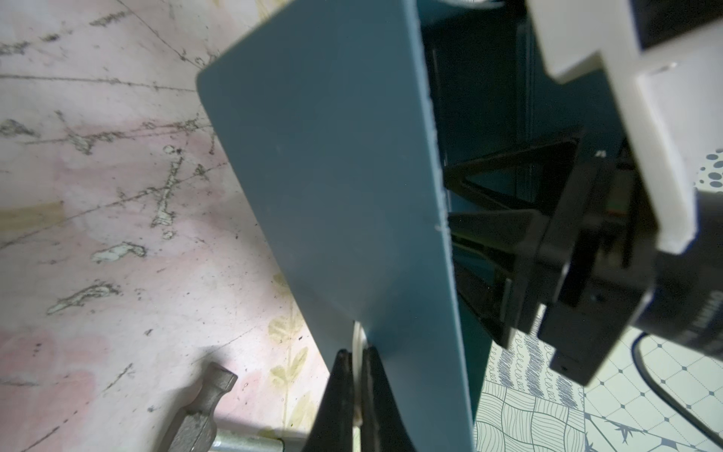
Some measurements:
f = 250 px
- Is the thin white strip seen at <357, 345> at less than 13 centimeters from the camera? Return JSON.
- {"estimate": true}
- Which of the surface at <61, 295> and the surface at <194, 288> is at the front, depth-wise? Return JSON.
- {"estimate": "surface at <61, 295>"}
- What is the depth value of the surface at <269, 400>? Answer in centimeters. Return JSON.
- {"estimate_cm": 18.1}
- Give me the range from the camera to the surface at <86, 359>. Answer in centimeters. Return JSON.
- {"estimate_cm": 10.6}
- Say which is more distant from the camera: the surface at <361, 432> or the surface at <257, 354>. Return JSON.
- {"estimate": "surface at <257, 354>"}
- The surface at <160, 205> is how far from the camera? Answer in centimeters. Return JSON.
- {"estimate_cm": 12.7}
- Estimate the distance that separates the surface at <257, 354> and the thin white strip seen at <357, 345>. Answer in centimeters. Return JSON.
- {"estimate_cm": 11.9}
